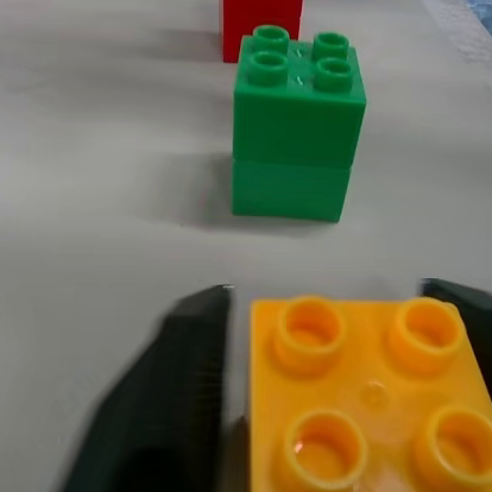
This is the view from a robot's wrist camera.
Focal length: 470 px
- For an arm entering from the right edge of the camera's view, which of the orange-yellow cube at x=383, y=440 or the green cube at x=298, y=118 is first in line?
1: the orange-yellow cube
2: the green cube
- 1: the orange-yellow cube
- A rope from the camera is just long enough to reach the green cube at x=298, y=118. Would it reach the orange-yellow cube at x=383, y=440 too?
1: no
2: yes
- 2: yes
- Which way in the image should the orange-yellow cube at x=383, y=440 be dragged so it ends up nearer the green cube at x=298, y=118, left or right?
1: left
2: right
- 1: left
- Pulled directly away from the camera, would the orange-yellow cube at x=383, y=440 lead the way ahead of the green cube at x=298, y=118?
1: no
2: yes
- 1: no
